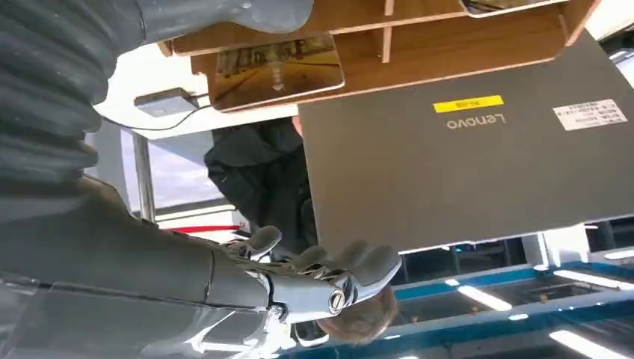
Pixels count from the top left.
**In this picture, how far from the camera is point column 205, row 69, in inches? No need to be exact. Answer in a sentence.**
From the lens, point column 205, row 69 is about 7 in away.

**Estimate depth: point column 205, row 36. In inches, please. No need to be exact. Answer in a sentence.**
From where the picture was taken, point column 205, row 36 is about 6 in away.

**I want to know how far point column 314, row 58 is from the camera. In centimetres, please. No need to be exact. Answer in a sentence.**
From the lens, point column 314, row 58 is about 14 cm away.

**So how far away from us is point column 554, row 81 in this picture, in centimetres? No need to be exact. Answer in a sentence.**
The depth of point column 554, row 81 is 34 cm.

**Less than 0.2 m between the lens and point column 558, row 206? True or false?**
false

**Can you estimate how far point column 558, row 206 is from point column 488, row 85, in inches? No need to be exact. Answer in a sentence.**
Measured in 3D, the distance from point column 488, row 85 to point column 558, row 206 is 6 in.

